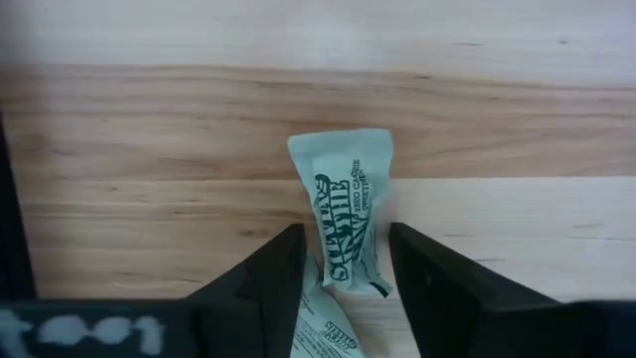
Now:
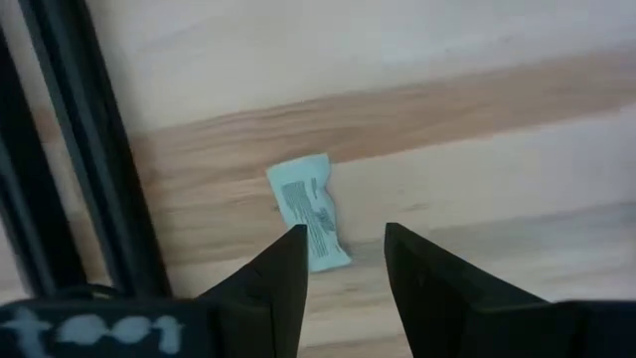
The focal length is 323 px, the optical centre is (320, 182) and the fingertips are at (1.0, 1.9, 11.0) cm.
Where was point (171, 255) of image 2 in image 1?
[54, 283]
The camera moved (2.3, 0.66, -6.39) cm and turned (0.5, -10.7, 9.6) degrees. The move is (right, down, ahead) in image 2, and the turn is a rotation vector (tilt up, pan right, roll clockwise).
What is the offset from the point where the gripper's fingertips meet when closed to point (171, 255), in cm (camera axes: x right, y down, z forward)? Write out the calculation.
Same point in image 1: (54, 283)
Lens distortion: small
Without the rotation = (54, 283) rotated by (-0.5, 10.7, -9.6) degrees = (159, 308)
Disparity in y = 308 - 255 = 53 px
Pixels from centre = 308 - 182 = 126 px
Depth = (focal length × move down - pixels from centre × move ahead) / disparity = (323 × 0.66 - 126 × (-6.39)) / 53 = (213.18 - (-805.14)) / 53 = 1018.32 / 53 = 19.2 cm
Right of the camera = (x - centre x) × depth / focal length = (171 - 320) × 19.2 / 323 = -8.9 cm
Down from the camera = (y - centre y) × depth / focal length = (255 - 182) × 19.2 / 323 = 4.3 cm
From the fingertips = (right, down, depth) - fingertips = (-8.9, 4.3, 19.2) - (1.0, 1.9, 11.0) = (-9.9, 2.4, 8.2) cm
If I closed now, would that point be between the fingertips? no
